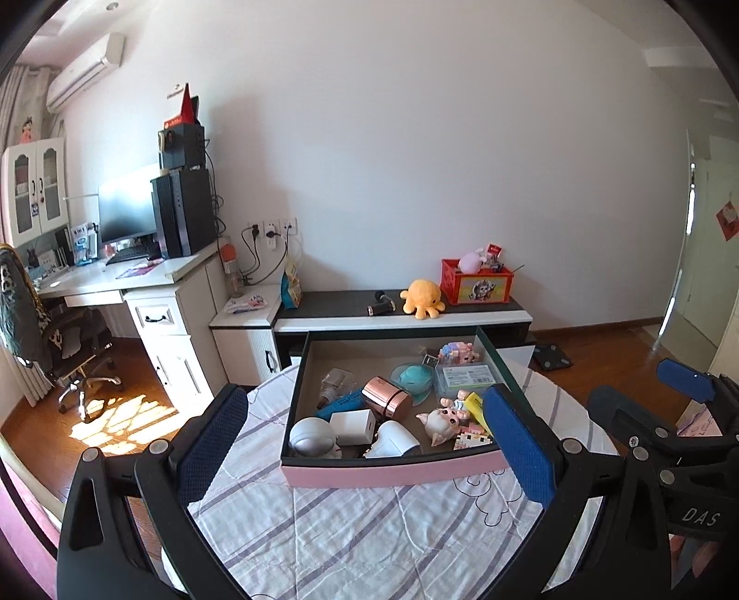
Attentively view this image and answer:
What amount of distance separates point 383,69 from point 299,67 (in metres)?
0.40

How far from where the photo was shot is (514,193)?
129.5 centimetres

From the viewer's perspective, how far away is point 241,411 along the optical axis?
0.10 metres

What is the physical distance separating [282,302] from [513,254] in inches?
50.42

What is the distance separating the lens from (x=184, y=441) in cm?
6.7

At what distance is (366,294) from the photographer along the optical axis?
1.42 metres

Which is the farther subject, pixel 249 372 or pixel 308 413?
pixel 249 372

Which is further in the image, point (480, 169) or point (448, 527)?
point (480, 169)

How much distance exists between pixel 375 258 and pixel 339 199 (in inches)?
13.63

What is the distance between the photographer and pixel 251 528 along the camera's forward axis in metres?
0.20

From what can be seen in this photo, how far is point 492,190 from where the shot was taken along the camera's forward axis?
1293 mm

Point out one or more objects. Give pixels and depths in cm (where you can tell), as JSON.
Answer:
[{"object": "orange plush octopus", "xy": [421, 298], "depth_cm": 120.4}, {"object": "cat figurine", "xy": [439, 423], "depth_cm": 29.2}, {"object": "desk", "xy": [112, 275]}, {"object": "rose-gold cylinder", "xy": [387, 398], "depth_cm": 32.5}, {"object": "low black-and-white cabinet", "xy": [407, 319], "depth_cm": 119.6}, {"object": "grey ball", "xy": [312, 436], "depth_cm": 25.6}]

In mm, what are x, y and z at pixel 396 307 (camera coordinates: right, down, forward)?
(153, 18, 1288)

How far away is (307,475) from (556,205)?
1.77 meters

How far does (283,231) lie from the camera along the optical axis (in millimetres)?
1341

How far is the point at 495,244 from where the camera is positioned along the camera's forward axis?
1417mm

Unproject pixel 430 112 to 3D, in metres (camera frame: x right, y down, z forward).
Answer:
(0.326, -0.923, 1.124)

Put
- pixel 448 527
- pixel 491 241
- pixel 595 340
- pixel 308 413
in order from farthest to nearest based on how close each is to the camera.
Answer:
1. pixel 595 340
2. pixel 491 241
3. pixel 308 413
4. pixel 448 527
